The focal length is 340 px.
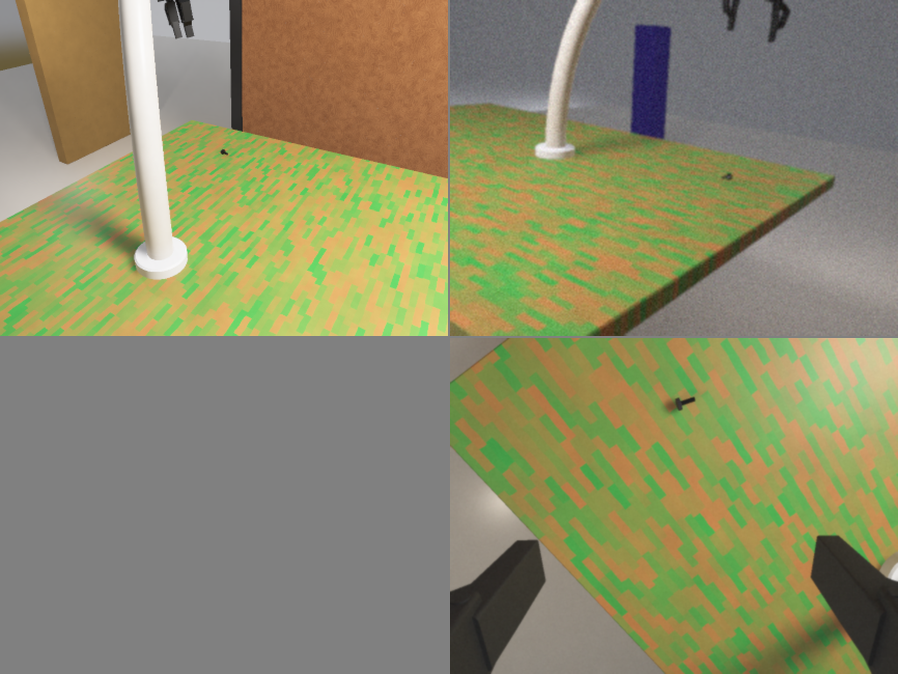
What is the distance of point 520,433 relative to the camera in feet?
1.25

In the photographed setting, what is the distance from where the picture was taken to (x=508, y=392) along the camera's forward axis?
1.209 ft

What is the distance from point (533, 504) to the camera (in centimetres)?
39.9

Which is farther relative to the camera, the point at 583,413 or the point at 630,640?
the point at 630,640

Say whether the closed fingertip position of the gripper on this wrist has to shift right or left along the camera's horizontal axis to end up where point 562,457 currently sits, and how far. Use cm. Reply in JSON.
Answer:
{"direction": "left", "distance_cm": 12.9}

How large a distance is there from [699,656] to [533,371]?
0.42 m

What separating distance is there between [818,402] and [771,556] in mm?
207

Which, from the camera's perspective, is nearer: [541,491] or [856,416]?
[541,491]

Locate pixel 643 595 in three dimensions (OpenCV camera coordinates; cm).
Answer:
(-4.0, 11.7, 44.8)

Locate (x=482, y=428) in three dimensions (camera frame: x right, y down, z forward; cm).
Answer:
(-20.9, -8.4, 37.2)

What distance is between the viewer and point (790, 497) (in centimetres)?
45.0

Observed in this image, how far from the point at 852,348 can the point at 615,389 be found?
292 millimetres

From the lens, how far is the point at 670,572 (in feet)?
1.47

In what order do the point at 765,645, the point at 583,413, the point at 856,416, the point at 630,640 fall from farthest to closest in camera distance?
1. the point at 630,640
2. the point at 765,645
3. the point at 856,416
4. the point at 583,413

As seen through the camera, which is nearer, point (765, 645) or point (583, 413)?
point (583, 413)

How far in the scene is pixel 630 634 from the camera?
0.46m

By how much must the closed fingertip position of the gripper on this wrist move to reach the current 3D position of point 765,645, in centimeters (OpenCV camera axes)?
(13.2, 18.4, 37.8)

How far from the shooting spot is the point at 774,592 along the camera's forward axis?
479 mm

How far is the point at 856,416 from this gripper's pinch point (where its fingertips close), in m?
0.42

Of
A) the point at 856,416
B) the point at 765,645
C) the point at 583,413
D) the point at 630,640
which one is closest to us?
the point at 583,413

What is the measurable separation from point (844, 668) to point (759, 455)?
366 millimetres

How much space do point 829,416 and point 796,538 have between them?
0.539 feet

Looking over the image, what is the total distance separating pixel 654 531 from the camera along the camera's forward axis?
43.0cm

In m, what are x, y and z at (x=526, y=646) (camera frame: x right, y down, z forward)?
(-0.499, 0.475, 1.157)

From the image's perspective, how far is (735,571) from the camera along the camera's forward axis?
0.46 meters

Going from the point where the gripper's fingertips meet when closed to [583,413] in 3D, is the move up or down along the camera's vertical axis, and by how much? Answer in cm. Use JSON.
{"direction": "up", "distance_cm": 12.3}
